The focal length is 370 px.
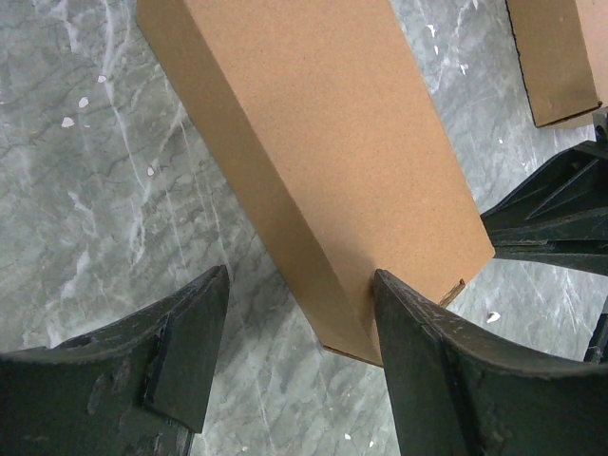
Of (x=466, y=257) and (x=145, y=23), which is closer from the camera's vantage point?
(x=145, y=23)

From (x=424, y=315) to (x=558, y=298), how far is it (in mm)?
303

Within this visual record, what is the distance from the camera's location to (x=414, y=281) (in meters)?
0.161

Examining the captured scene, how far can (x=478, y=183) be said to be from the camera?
285mm

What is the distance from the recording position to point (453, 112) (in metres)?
0.280

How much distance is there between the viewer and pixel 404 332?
0.349 feet

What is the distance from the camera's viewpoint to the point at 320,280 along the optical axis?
15.5 centimetres

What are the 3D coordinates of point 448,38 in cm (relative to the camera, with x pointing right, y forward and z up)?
(11.5, 29.0, 15.1)

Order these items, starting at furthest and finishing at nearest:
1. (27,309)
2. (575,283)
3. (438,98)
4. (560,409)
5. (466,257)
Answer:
(575,283) → (438,98) → (466,257) → (27,309) → (560,409)

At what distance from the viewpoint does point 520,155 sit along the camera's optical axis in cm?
32.3

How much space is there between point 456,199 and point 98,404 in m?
0.167

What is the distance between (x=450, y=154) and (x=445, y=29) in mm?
167

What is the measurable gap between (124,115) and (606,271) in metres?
0.236

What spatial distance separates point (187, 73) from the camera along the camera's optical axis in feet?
0.494

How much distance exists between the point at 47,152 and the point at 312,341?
0.144 meters

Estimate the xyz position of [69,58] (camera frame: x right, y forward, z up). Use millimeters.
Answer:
(-95, 150, 70)

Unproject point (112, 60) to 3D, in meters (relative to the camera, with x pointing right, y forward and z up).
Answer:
(-0.082, 0.158, 0.073)

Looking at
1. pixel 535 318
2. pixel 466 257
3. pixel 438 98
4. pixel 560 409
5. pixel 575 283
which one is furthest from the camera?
pixel 575 283

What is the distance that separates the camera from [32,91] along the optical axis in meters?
0.142

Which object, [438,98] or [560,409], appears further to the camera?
[438,98]

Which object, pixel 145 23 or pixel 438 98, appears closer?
pixel 145 23

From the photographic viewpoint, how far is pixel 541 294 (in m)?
0.313

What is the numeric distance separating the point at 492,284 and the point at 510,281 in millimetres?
25
